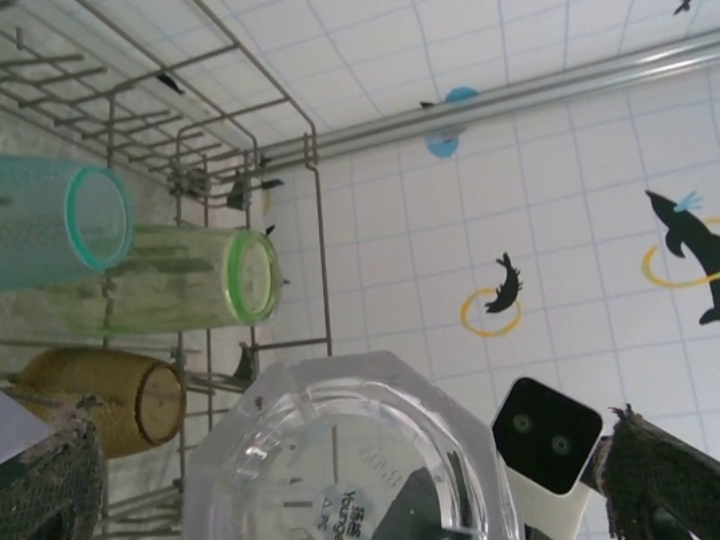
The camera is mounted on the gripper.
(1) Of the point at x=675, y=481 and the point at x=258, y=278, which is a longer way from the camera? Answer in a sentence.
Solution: The point at x=258, y=278 is the farther one.
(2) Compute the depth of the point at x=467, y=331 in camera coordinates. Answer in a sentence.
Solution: It's 0.733 m away.
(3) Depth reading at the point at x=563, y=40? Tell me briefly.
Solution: Maybe 0.641 m.
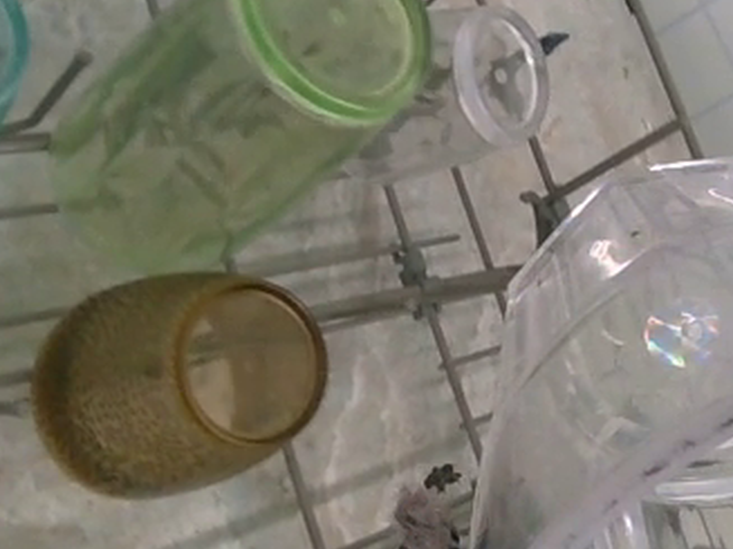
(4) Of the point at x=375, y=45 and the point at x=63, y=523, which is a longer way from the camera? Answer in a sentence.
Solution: The point at x=63, y=523 is the farther one.
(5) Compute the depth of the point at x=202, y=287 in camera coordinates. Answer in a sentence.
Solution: It's 0.253 m away.
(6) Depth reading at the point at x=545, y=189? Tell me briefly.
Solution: Maybe 0.529 m.
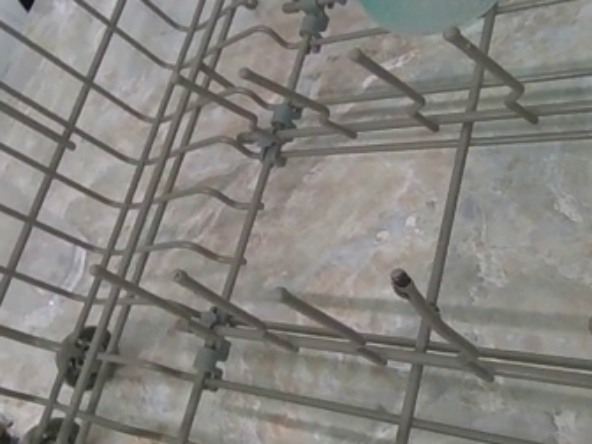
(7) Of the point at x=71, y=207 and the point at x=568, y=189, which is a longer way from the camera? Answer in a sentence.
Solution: The point at x=71, y=207 is the farther one.
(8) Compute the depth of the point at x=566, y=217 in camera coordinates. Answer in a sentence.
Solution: It's 0.280 m away.
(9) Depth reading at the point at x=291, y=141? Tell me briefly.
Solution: Maybe 0.381 m.
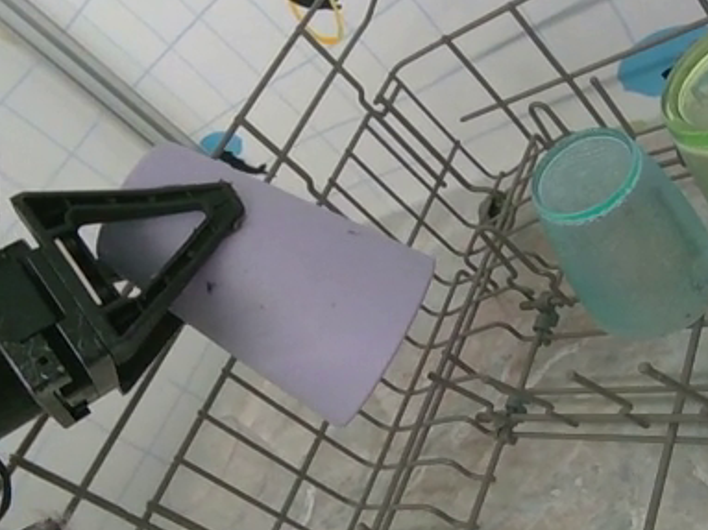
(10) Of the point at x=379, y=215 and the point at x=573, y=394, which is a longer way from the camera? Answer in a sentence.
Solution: The point at x=379, y=215 is the farther one.
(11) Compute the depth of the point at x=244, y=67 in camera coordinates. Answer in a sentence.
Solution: It's 0.771 m away.
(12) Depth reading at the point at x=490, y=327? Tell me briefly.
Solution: Maybe 0.542 m.
